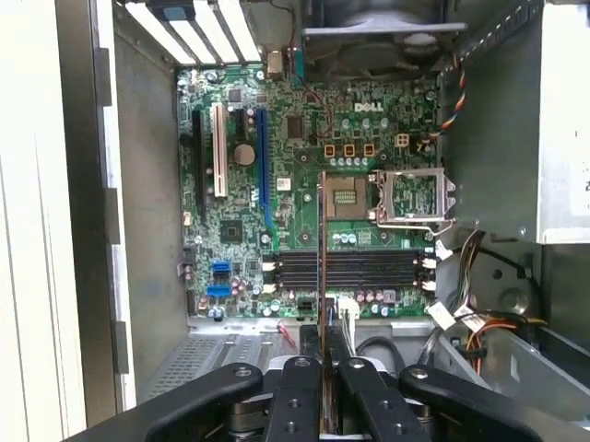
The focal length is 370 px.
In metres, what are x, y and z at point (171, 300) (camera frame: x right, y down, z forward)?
(-0.114, 0.069, 0.332)

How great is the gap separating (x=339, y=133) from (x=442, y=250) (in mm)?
150

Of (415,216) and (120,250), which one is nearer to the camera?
(120,250)

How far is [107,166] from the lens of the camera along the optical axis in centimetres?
20.3

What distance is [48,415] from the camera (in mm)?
396

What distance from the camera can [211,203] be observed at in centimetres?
35.6

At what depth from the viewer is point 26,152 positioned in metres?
0.37

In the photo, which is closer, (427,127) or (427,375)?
(427,375)

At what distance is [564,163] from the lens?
0.20 metres

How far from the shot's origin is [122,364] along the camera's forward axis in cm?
21.4

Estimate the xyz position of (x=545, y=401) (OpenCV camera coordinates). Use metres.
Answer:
(0.179, 0.127, 0.258)

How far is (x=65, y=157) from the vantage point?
199 mm

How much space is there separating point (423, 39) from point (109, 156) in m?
0.19

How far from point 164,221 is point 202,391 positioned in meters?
0.25

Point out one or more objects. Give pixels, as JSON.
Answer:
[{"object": "ram", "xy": [322, 239]}]

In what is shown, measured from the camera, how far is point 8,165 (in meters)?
0.37

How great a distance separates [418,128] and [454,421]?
0.958 feet

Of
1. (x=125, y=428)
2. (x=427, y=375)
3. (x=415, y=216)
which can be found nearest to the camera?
(x=125, y=428)
